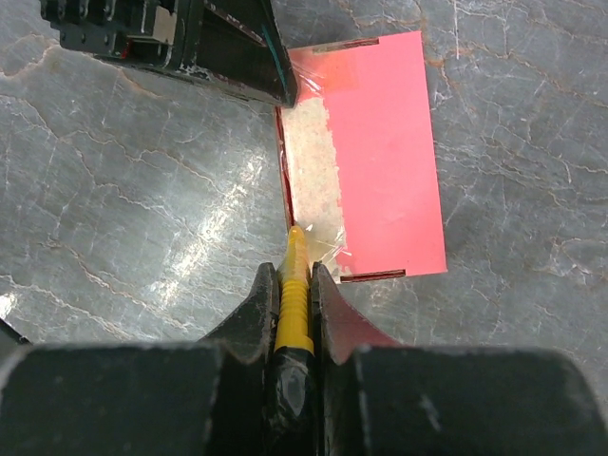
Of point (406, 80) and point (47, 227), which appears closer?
point (406, 80)

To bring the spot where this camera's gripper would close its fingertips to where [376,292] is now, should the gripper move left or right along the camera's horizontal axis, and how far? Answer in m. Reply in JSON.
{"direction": "right", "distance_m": 0.047}

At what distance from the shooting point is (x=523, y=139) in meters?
0.213

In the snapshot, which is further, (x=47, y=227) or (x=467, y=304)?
(x=47, y=227)

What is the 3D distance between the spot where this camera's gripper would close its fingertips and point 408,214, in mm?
94

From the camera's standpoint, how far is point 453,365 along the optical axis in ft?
0.110

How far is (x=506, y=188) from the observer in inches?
8.48

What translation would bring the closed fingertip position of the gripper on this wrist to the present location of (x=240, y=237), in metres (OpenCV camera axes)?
(-0.036, -0.012, 0.081)

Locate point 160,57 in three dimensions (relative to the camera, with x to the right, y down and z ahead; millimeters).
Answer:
(-48, -57, 124)

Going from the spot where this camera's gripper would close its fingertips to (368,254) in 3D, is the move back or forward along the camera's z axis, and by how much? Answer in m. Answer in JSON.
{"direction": "forward", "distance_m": 0.068}

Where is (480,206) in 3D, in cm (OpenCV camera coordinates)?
(10.4, -1.3, 21.7)

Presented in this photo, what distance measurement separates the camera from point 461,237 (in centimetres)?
21.9

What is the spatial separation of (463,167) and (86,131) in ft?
0.770

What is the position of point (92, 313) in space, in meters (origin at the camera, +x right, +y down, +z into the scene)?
(-0.138, 0.056, 0.242)

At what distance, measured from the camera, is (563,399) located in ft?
0.104

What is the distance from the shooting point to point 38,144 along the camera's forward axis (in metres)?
0.239

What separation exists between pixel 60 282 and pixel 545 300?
0.304m

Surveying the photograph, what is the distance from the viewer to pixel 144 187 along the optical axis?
0.234 meters

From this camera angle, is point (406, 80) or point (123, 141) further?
point (123, 141)

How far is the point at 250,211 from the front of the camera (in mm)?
229

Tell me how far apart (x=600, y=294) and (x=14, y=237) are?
368 millimetres

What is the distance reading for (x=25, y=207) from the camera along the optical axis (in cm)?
24.2

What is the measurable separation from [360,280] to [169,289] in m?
0.120

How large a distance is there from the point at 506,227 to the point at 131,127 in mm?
237

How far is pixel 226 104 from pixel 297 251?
0.402ft
